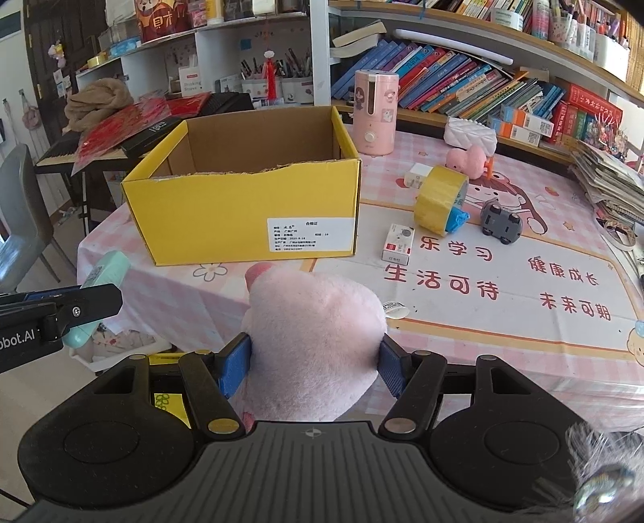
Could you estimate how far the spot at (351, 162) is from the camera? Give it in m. 0.258 m
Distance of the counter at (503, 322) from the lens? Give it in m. 0.263 m
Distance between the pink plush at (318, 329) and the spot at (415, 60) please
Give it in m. 0.782 m
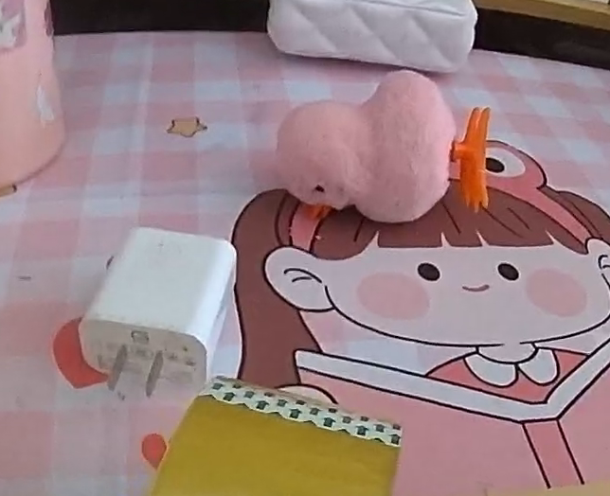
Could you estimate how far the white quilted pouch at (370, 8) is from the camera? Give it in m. 0.402 m
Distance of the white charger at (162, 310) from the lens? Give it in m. 0.227 m
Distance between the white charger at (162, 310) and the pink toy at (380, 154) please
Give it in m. 0.115 m
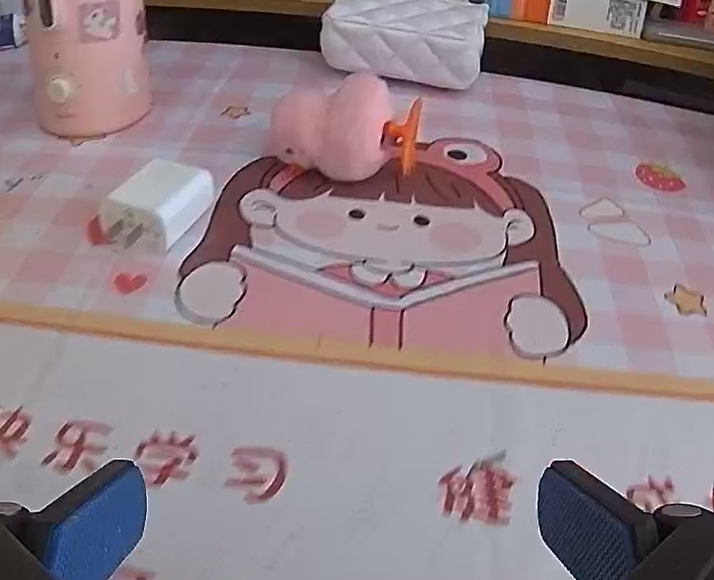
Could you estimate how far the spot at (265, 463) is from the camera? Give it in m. 0.282 m
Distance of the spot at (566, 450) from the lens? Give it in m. 0.296 m
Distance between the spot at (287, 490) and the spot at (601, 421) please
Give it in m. 0.141 m
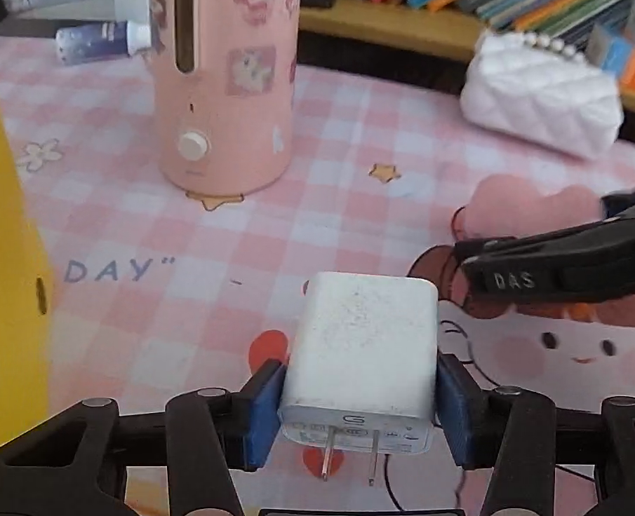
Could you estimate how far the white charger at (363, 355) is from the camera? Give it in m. 0.134 m
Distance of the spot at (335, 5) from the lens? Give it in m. 0.456 m
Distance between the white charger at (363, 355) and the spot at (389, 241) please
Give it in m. 0.170 m
